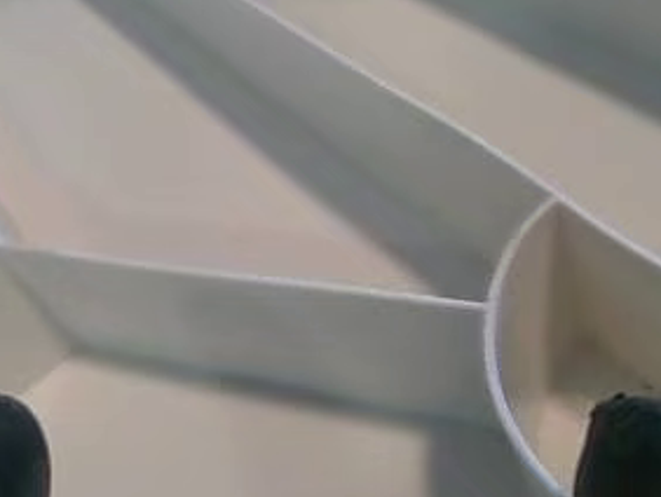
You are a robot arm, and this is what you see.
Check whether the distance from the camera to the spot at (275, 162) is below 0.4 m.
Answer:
yes
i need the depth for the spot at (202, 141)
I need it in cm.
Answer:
20.2
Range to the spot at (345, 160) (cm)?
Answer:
17.9
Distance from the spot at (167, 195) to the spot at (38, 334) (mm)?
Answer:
44
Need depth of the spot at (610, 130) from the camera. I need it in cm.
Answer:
16.3
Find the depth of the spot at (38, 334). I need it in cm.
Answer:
16.5
